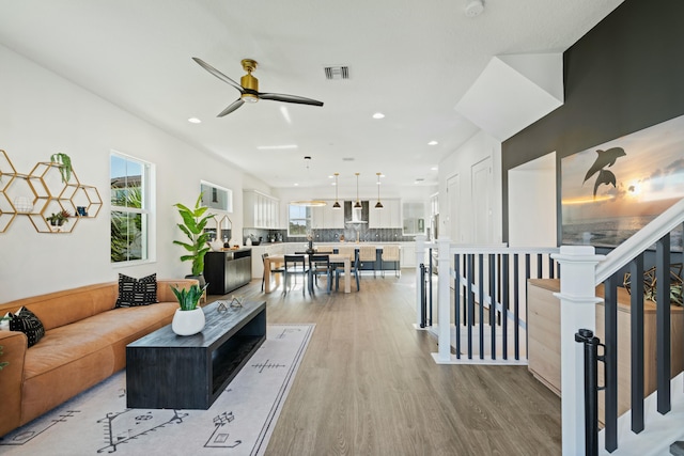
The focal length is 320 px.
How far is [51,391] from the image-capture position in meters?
2.10

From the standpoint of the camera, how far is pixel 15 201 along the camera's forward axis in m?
2.88

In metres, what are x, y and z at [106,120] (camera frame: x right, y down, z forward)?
(-2.91, -1.33, 3.93)

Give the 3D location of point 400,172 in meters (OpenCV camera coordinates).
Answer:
(1.54, -1.47, 8.40)

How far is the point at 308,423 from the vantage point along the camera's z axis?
206 centimetres

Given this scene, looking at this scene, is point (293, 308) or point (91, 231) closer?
point (91, 231)

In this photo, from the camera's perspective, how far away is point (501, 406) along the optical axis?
7.32ft

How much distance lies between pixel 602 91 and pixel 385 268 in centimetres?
719

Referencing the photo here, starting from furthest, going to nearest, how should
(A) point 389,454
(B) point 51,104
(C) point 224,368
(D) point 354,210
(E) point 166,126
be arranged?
1. (D) point 354,210
2. (E) point 166,126
3. (B) point 51,104
4. (C) point 224,368
5. (A) point 389,454

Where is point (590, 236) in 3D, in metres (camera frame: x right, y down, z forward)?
(2.14, 0.07, 2.73)

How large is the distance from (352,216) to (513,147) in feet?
24.0

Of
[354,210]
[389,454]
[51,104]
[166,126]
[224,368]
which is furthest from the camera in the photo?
[354,210]

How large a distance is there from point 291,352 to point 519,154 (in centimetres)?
358

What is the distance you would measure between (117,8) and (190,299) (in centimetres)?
221

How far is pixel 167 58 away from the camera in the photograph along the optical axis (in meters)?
2.96

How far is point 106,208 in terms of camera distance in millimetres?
3955

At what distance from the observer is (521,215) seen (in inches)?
162

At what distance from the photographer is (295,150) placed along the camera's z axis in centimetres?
614

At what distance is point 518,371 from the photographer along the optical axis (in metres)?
2.80

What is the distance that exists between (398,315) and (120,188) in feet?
14.0

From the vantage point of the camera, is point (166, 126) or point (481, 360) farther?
point (166, 126)

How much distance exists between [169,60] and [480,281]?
359cm

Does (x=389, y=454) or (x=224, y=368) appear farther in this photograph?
(x=224, y=368)
